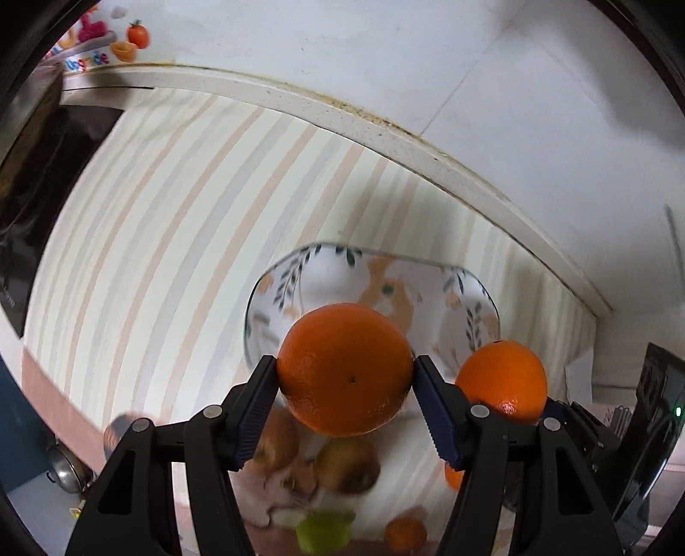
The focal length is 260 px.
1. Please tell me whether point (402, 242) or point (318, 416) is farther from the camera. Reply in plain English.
Of point (402, 242) and point (318, 416), the one farther from the camera is point (402, 242).
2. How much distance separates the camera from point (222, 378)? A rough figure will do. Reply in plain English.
The camera sees point (222, 378) at a depth of 23 centimeters.
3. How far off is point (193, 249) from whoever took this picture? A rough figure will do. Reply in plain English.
The image puts point (193, 249) at a depth of 24 centimeters.
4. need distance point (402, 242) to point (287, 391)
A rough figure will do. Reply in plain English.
Straight-line distance, point (402, 242) to point (287, 391): 23 centimeters.
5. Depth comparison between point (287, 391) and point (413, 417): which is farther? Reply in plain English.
Looking at point (287, 391) and point (413, 417), the one further back is point (413, 417).
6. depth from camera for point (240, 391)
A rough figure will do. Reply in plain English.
Point (240, 391) lies at roughly 8 centimeters from the camera.
